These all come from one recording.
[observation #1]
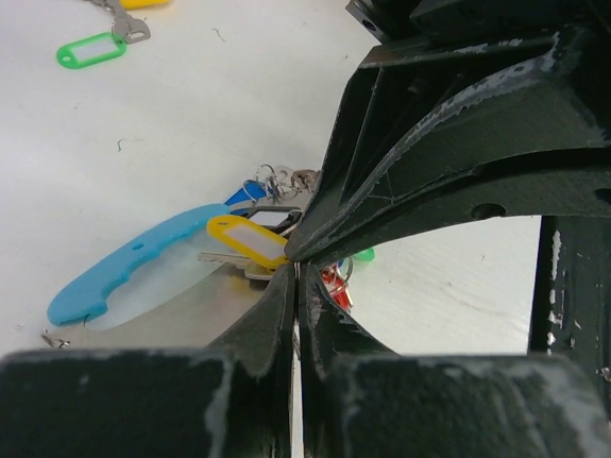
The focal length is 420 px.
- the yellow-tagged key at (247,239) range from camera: 175 millimeters
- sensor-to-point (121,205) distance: 249 millimeters
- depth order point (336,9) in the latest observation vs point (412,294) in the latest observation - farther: point (336,9) in the latest observation
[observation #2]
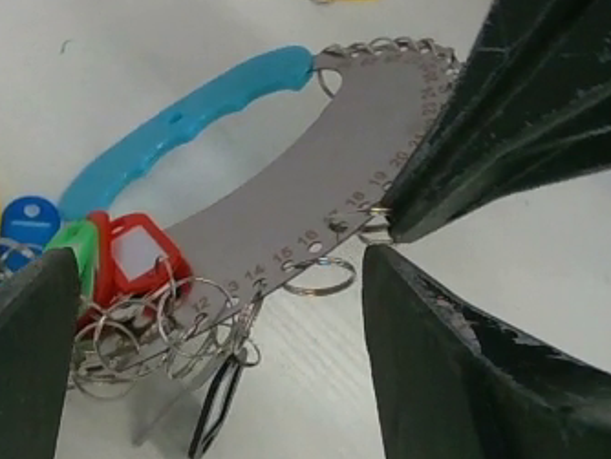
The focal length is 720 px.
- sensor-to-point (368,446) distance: 280 millimeters
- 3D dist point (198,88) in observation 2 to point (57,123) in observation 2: 70 millimeters
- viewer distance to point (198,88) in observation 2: 327 millimeters
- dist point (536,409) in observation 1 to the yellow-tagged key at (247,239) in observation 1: 151 millimeters
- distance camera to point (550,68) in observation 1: 70 millimeters
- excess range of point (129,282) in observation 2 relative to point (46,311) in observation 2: 95 millimeters
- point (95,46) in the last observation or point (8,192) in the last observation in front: point (8,192) in the last observation
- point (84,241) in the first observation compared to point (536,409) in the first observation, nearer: point (536,409) in the first observation
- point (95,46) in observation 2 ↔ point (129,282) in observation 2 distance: 148 millimeters
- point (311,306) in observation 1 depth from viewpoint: 102 millimeters
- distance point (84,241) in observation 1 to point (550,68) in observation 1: 237 millimeters
